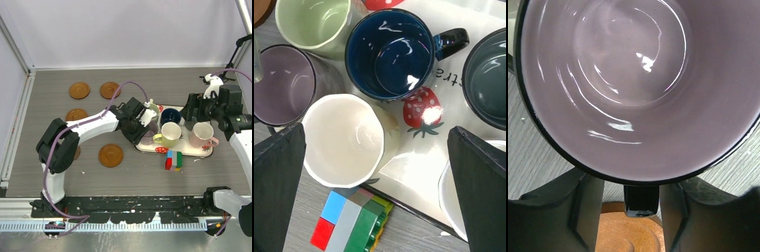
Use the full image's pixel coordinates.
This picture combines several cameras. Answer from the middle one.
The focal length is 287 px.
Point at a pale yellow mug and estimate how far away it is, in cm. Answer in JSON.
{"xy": [342, 140], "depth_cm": 29.4}
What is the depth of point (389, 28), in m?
0.306
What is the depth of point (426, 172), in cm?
33.9
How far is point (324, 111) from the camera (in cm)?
26.7
